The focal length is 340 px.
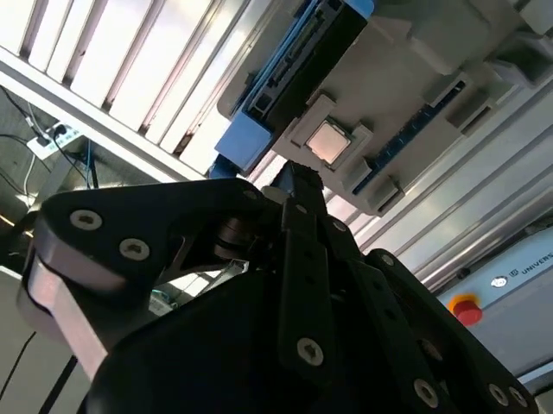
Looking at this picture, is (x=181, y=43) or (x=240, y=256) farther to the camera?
(x=181, y=43)

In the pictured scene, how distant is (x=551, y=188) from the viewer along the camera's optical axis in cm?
36.8

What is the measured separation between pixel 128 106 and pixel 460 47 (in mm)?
291

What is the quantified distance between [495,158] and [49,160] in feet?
4.644

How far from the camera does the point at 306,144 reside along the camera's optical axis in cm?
33.7

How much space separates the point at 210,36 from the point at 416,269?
356 mm

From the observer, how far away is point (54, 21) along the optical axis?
29.8cm

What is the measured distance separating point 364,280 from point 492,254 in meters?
0.386

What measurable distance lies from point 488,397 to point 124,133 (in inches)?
14.11

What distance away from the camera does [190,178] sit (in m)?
0.375

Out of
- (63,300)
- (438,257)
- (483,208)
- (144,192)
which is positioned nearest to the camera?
(63,300)

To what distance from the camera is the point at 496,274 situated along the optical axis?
38.9 centimetres

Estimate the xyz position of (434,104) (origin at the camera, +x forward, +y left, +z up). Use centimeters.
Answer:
(29.6, -13.8, 8.8)

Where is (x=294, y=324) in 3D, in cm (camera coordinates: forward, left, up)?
(6.9, -0.4, -2.4)

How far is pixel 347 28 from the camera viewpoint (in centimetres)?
15.6

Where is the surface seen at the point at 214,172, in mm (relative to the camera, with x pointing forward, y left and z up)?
(192, 34, 18)

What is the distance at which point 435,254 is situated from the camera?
1.376ft

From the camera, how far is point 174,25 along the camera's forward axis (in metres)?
0.297

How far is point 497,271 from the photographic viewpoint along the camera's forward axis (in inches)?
15.23

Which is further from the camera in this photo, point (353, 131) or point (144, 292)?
point (353, 131)

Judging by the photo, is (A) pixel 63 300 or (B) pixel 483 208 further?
(B) pixel 483 208

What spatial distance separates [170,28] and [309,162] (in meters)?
0.177

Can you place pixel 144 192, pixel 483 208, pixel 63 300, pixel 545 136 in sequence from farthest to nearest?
pixel 483 208 > pixel 545 136 > pixel 144 192 > pixel 63 300
